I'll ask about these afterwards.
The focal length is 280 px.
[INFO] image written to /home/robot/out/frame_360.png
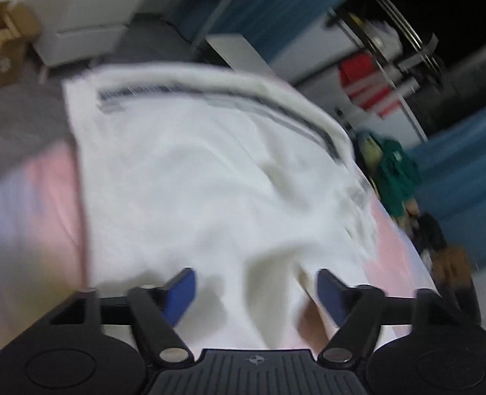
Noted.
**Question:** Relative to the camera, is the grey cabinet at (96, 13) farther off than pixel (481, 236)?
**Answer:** no

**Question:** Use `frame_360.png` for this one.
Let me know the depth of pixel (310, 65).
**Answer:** It's about 168.0 cm away.

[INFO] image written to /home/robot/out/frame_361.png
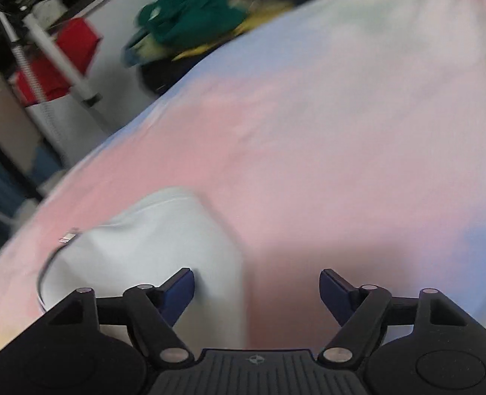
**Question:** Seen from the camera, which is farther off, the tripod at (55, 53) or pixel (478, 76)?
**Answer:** The tripod at (55, 53).

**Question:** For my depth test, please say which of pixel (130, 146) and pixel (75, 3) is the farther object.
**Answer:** That would be pixel (75, 3).

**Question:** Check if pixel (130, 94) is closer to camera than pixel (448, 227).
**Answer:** no

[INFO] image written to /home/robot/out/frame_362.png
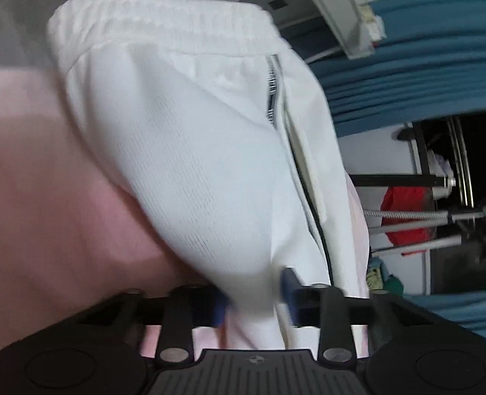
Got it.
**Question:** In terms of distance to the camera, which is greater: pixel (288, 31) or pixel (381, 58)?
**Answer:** Pixel (288, 31) is deeper.

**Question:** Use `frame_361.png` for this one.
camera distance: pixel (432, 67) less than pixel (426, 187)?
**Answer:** no

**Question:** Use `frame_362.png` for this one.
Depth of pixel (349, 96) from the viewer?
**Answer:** Around 147.2 cm.

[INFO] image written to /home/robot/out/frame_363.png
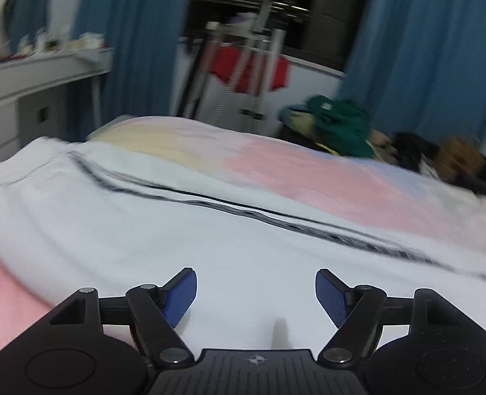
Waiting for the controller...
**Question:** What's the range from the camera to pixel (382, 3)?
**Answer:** About 117.0 cm from the camera.

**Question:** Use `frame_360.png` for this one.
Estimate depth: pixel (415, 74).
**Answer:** 100.2 cm or so.

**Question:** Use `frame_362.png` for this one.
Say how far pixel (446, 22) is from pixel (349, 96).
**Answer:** Around 83.5 cm, point to point.

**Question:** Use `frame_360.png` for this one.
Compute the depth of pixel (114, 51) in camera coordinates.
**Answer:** The camera is 116.4 cm from pixel (114, 51).

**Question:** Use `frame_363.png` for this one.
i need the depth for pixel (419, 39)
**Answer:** The camera is 123.6 cm from pixel (419, 39).

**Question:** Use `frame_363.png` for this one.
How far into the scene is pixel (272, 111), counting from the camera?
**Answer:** 143.0 cm.

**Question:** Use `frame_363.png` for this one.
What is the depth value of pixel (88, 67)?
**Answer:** Approximately 115.0 cm.

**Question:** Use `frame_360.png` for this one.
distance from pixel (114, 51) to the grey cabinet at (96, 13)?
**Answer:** Somewhere around 44.8 cm.

